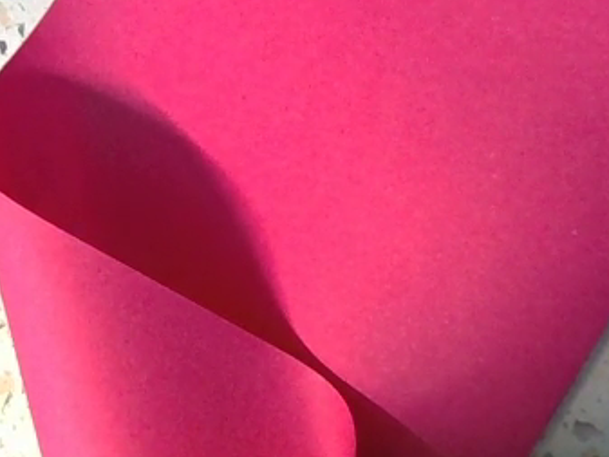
The actual distance between the surface at (205, 448) and the sheet @ (492, 89) is close to 6.1cm.
Along the camera's viewing axis, the sheet @ (492, 89) is 8.3cm out.
The surface at (562, 277) lies at roughly 8.0cm from the camera.
From the viewpoint of this photo, the surface at (241, 430) is 9.7cm away.
The straight-line distance between the surface at (562, 277) and the surface at (514, 118) is 1.9cm.
The estimated distance from the surface at (241, 430) to the surface at (268, 410) is 0.5cm.
